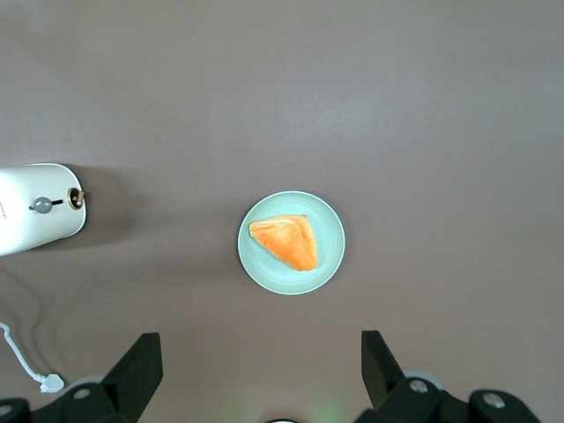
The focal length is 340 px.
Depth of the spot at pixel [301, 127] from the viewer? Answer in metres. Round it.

0.62 metres

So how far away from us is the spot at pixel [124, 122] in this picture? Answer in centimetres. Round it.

61 centimetres

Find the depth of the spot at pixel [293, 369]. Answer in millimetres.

700 millimetres

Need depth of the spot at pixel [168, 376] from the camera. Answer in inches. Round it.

27 inches

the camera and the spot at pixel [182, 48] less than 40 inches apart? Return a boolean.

True

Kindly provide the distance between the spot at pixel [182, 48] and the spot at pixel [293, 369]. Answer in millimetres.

654 millimetres

